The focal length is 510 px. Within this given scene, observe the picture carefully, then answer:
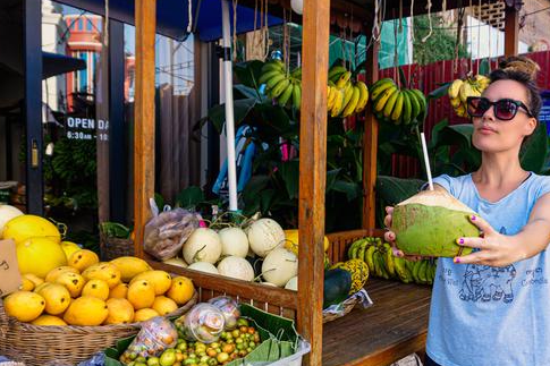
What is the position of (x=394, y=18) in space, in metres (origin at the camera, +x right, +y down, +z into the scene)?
(0.88, -1.21, 3.77)

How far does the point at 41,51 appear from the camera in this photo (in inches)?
176

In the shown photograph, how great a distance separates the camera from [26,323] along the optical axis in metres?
1.63

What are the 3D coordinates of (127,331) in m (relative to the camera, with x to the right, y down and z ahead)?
(-0.48, 0.48, 1.69)

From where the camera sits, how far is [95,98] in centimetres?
508

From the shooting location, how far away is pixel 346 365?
6.11 ft

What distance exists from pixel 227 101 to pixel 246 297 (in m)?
1.39

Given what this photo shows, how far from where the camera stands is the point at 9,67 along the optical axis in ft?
21.5

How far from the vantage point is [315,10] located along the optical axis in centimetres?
171

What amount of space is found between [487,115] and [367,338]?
1055 mm

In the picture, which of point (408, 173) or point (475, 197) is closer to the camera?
point (475, 197)

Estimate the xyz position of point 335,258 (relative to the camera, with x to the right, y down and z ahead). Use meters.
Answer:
(0.38, 0.48, 3.21)

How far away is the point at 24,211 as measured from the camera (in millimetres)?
5150

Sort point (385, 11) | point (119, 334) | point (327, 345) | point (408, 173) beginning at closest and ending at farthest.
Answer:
1. point (119, 334)
2. point (327, 345)
3. point (385, 11)
4. point (408, 173)

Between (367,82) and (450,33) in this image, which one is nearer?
(367,82)

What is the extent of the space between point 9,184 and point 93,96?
4.25 ft

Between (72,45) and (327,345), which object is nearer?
(327,345)

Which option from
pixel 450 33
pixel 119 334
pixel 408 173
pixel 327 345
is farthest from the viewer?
pixel 450 33

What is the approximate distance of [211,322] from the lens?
161 cm

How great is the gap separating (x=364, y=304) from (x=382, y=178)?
4.05 ft

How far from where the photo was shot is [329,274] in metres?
2.40

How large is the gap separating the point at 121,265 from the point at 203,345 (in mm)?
633

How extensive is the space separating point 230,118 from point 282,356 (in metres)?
1.69
